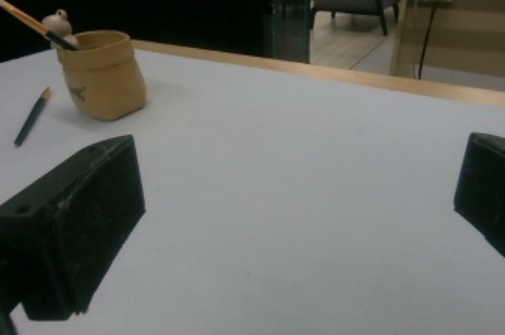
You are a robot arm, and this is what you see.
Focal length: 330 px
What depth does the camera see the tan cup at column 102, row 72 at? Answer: 0.322 m.
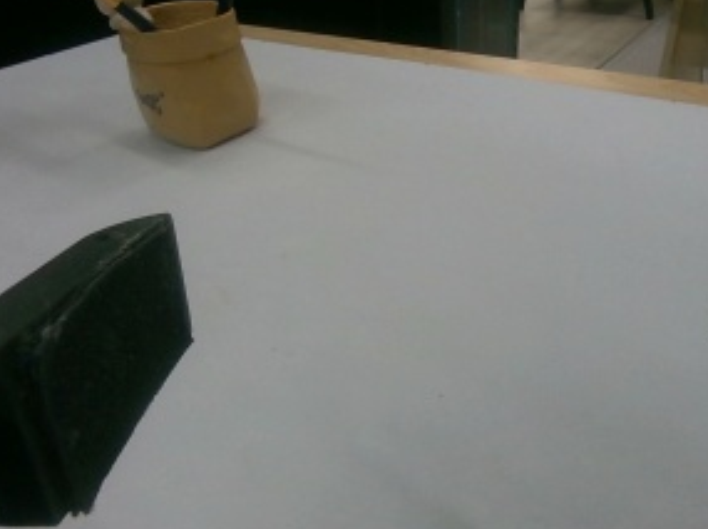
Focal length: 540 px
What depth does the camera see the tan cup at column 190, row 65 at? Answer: 0.326 m.
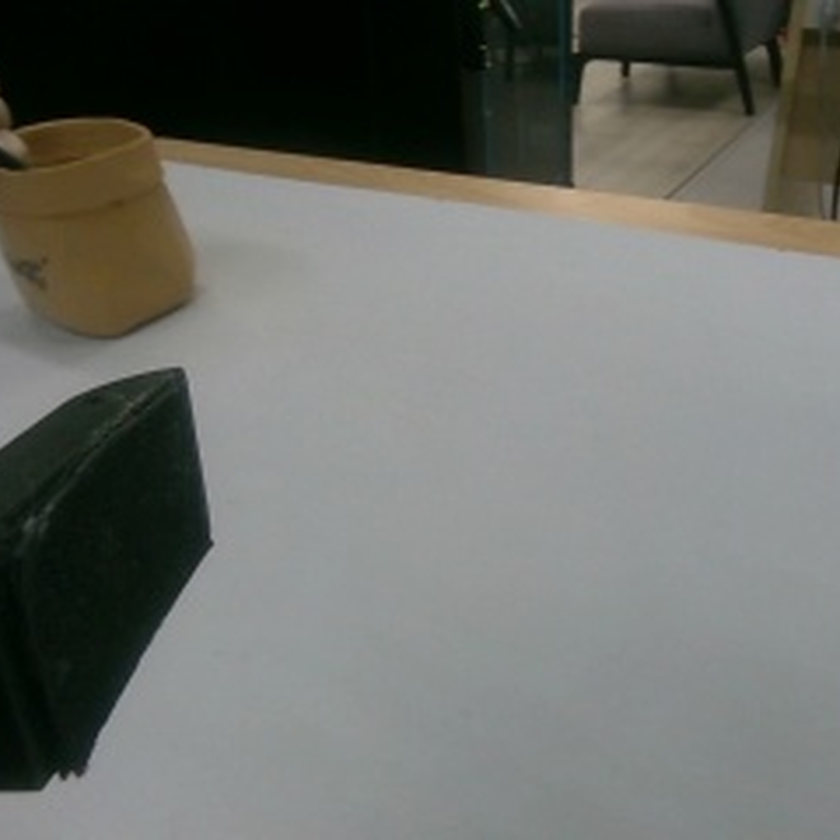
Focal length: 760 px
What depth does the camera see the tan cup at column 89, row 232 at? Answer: 0.314 m.
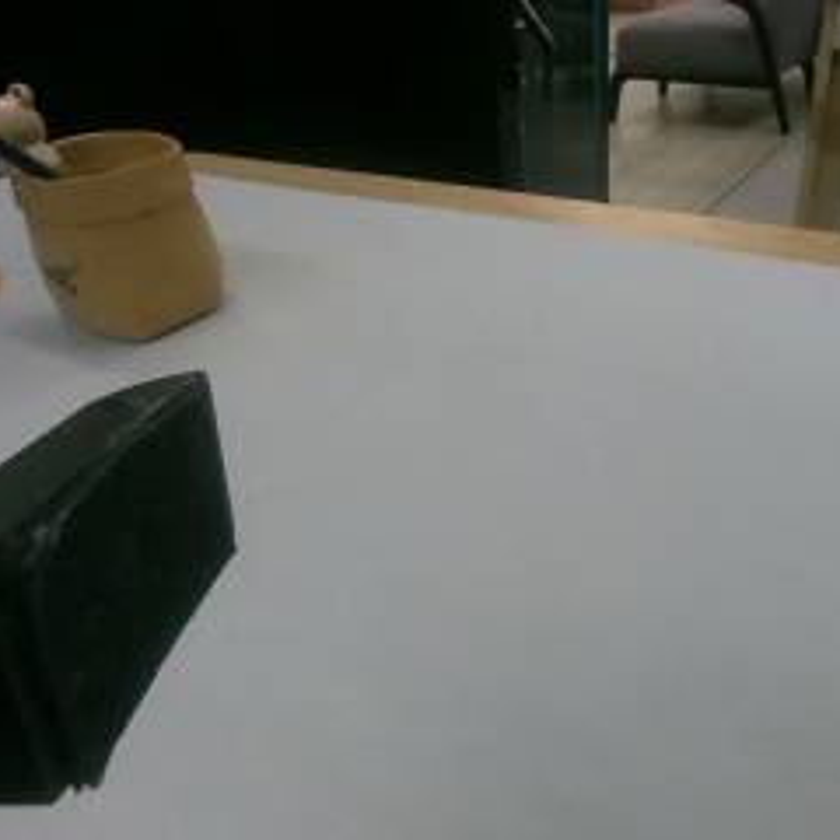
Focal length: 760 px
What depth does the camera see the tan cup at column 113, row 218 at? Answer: 0.320 m.
